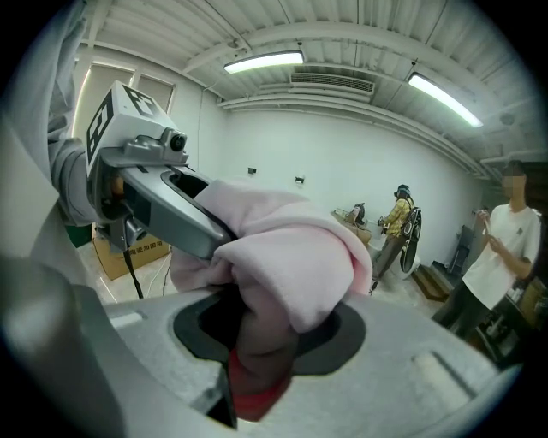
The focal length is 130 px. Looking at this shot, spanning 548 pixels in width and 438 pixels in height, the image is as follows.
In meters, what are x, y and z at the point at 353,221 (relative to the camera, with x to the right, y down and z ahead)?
(1.299, 0.085, 1.812)

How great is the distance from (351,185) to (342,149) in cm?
70.8

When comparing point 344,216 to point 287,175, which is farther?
point 287,175

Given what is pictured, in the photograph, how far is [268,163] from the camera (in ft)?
9.150

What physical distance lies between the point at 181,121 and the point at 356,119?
340.4 centimetres

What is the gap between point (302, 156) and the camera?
8.046 feet

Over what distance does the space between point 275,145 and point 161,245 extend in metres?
2.721

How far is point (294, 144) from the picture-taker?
246.0cm

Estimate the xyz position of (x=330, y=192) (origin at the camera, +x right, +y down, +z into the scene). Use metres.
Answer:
(1.181, -0.449, 2.381)

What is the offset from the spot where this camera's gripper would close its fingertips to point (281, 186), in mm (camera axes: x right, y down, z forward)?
(256, -703, 2667)

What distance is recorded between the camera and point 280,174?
2.728 metres

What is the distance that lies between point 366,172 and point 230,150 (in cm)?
316.6

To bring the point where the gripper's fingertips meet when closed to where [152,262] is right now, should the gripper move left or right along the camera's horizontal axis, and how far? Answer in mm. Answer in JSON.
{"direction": "left", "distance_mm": 1276}

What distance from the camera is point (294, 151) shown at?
2.493 meters

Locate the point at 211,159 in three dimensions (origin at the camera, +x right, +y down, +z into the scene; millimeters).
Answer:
(-1498, -1458, 3036)

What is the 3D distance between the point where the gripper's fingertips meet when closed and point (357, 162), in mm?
2745

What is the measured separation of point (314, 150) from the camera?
7.641 ft

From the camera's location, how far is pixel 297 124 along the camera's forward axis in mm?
2328

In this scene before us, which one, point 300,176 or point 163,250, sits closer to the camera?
point 163,250

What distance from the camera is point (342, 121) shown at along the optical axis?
6.452ft

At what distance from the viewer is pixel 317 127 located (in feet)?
7.184

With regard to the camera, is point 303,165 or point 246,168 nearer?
point 303,165

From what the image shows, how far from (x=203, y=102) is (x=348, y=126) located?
3.117 meters

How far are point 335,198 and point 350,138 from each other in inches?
47.23

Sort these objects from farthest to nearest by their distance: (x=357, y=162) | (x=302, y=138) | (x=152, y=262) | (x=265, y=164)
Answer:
(x=265, y=164) → (x=302, y=138) → (x=357, y=162) → (x=152, y=262)

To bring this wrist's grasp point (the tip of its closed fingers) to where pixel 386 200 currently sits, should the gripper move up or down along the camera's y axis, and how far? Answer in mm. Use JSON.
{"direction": "up", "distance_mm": 337}

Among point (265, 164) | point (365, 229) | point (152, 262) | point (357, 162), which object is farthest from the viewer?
point (265, 164)
